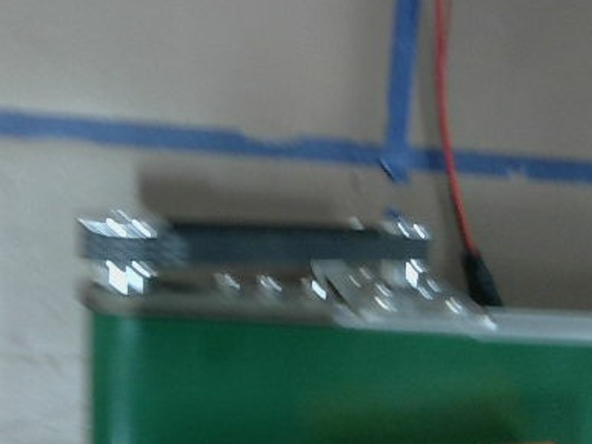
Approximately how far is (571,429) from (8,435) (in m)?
0.222

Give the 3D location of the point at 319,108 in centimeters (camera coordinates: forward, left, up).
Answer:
(28.8, -0.9, 4.6)

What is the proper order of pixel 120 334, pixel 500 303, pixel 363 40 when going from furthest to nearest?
pixel 500 303 > pixel 363 40 > pixel 120 334

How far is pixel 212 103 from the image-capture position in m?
0.283

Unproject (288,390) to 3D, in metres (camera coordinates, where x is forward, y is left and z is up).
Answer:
(0.231, 0.003, -0.055)

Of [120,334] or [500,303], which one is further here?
[500,303]

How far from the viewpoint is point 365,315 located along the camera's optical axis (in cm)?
23.3

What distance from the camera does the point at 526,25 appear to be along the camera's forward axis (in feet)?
0.964

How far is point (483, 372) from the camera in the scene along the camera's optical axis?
23.9 cm

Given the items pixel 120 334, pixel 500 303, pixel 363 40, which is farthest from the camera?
pixel 500 303

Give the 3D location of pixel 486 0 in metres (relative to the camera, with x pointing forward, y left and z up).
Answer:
(0.290, -0.076, 0.088)

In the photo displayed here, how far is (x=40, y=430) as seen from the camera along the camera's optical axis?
29.6cm

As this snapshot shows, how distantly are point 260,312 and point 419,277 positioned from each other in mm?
69

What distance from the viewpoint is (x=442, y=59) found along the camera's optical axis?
0.954ft

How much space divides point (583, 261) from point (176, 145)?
182mm

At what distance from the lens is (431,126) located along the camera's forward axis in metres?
0.296

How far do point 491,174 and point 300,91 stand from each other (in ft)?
0.288

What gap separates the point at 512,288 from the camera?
312mm

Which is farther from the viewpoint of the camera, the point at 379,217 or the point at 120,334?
the point at 379,217

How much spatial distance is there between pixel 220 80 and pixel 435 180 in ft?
0.320

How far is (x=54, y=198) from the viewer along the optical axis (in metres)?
0.281

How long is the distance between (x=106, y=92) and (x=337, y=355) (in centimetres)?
13.6
